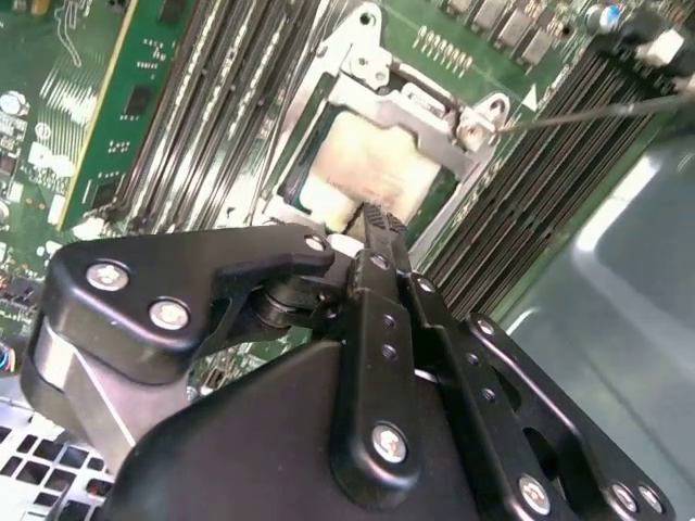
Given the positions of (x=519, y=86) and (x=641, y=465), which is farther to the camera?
(x=519, y=86)

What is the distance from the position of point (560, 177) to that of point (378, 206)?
0.07 m

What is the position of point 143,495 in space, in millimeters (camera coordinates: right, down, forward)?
(-22, 26, 48)

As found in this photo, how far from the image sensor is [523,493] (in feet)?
0.21

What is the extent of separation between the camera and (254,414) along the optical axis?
63mm

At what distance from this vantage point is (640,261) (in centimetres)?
15.5

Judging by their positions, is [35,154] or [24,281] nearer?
[35,154]

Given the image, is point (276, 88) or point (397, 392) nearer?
point (397, 392)

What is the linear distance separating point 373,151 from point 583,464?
112 millimetres

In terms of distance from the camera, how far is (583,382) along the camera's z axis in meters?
0.15

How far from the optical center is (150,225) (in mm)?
165

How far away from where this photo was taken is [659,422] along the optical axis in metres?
0.12

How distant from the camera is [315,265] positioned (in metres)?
0.11

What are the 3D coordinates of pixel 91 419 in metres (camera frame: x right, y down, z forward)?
(-0.039, 0.025, 0.066)

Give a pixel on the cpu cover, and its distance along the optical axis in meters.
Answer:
(422,109), 0.151 meters

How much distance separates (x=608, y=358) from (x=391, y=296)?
0.09m

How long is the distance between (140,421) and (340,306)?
6.0cm

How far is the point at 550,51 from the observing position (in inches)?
5.88
